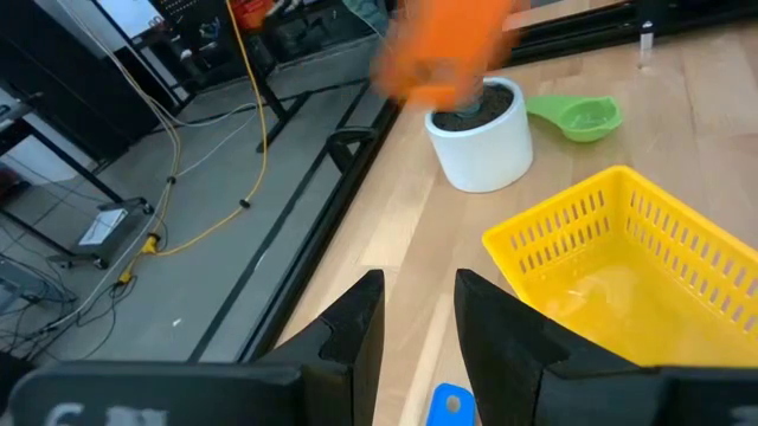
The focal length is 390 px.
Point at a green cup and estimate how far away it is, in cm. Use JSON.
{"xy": [578, 116], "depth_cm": 38.6}
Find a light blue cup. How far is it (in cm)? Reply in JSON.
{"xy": [448, 406], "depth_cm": 25.3}
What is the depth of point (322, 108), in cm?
300.2
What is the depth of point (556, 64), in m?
0.49
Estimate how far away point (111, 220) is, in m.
2.86
